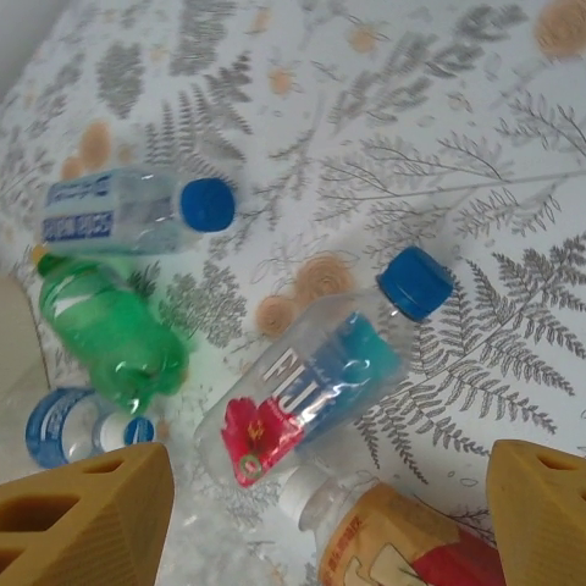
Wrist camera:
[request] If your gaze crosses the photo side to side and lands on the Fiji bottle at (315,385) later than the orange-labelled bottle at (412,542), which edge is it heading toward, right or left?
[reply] left
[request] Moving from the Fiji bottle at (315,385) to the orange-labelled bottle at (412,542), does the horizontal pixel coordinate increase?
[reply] yes
